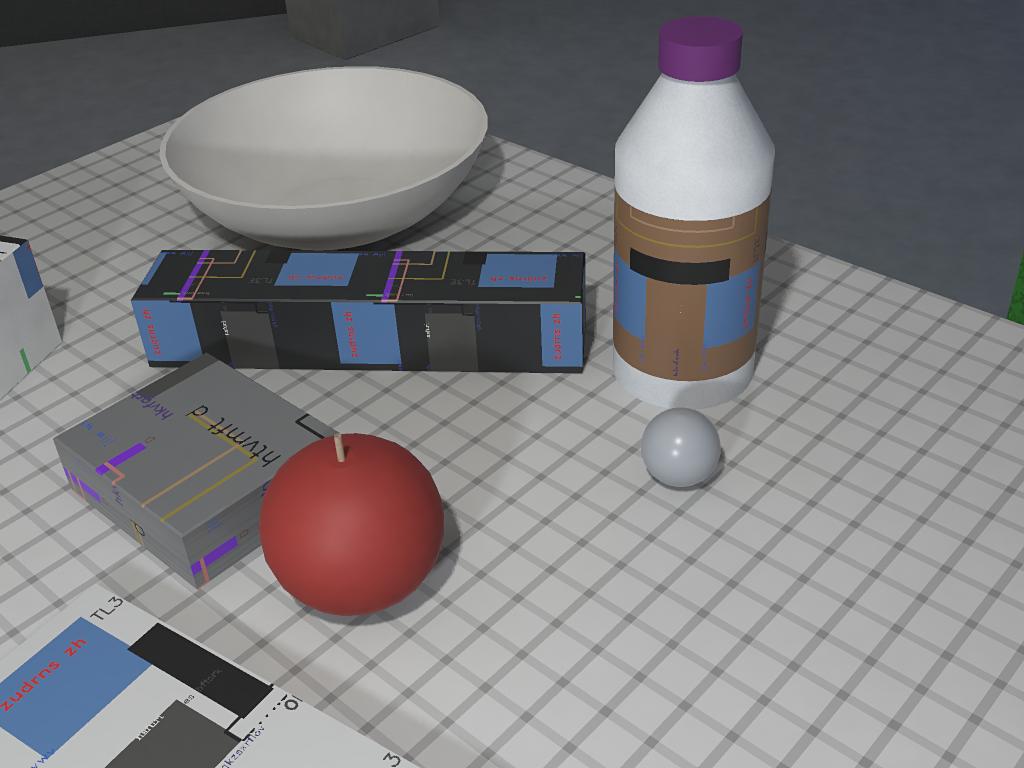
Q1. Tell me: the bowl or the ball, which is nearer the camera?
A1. the ball

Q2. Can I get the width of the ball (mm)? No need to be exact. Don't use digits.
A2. twenty-nine millimetres

